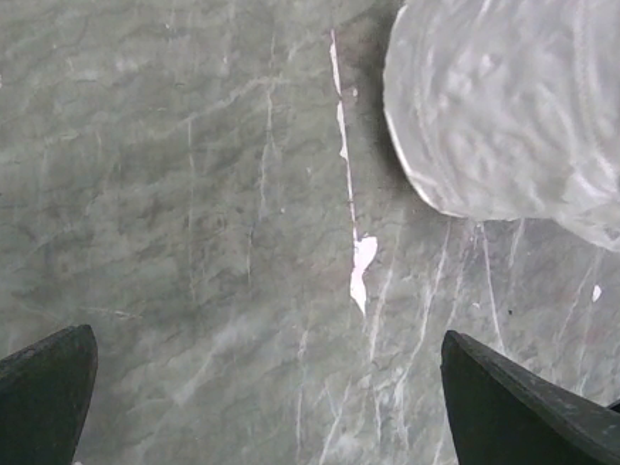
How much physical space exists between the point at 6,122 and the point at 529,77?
155mm

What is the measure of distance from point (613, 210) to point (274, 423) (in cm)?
14.2

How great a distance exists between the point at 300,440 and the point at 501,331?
0.127 metres

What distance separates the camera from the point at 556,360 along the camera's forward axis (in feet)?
1.115

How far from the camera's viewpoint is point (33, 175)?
185mm

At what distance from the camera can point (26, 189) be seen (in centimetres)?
18.4

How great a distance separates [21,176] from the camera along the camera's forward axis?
183 millimetres

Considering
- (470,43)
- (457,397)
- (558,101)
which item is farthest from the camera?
(470,43)

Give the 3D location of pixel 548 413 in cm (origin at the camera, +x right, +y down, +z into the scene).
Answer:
(3.6, 2.8, 9.3)

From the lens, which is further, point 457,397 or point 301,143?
point 301,143

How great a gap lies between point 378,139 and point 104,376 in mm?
145

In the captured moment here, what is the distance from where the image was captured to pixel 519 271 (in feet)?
1.045

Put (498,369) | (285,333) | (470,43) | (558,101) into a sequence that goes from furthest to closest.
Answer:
(285,333), (470,43), (558,101), (498,369)

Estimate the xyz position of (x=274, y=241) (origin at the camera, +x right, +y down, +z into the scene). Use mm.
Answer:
(-14, 4, 234)

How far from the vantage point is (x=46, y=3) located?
0.186 metres

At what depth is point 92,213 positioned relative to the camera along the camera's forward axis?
0.196 meters

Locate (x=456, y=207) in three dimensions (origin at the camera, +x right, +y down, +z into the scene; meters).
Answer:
(0.056, -0.009, 0.238)

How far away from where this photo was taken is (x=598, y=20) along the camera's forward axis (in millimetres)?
164

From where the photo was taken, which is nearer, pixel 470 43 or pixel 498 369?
pixel 498 369

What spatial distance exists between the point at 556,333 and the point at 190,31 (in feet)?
0.822

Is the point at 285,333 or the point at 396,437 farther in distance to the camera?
the point at 396,437

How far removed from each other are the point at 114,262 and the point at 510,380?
0.136m

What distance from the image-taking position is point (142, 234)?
0.205 metres
